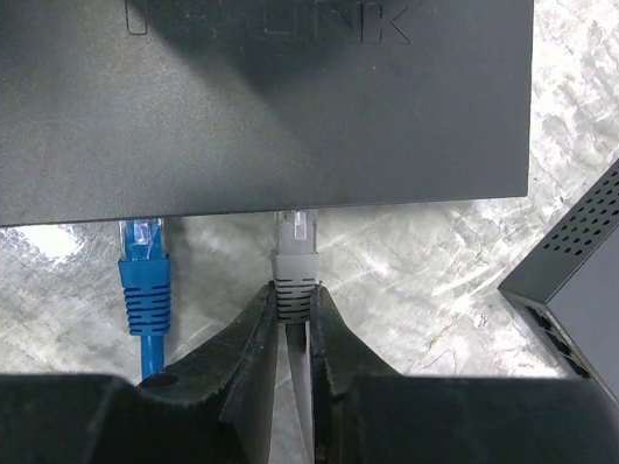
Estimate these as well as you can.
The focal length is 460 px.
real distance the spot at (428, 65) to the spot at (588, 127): 8.8 centimetres
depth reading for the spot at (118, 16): 10.9 centimetres
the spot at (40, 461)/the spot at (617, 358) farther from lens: the spot at (617, 358)
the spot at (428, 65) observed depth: 13.0 centimetres
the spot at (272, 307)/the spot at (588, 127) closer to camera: the spot at (272, 307)
